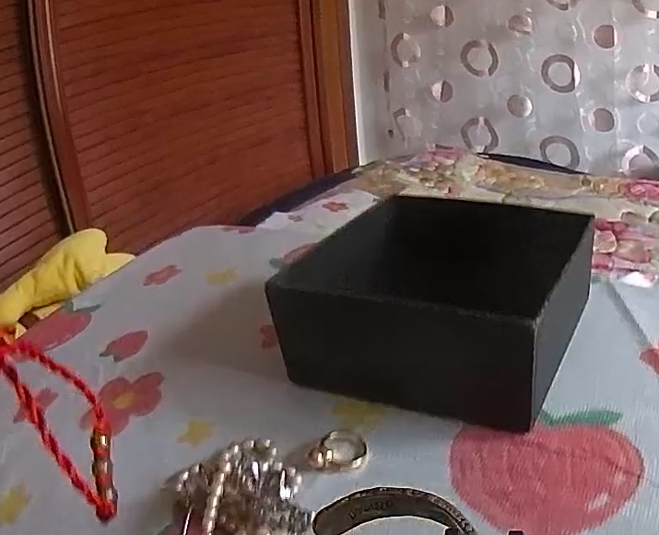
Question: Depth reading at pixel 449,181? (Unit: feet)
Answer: Roughly 4.5 ft

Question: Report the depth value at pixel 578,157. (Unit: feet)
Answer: Roughly 6.6 ft

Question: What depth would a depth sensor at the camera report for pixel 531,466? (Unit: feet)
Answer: Roughly 0.7 ft

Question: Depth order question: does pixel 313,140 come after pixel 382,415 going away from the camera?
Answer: Yes

